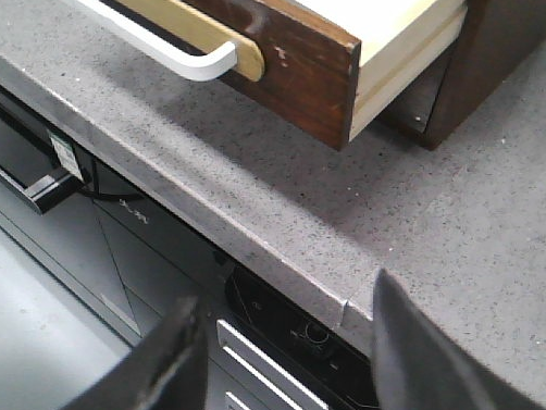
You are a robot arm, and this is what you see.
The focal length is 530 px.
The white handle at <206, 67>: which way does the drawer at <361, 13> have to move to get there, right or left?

Left.

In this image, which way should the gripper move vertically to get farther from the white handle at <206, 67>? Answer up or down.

Down.

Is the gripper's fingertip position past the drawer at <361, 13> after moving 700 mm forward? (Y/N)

Y.

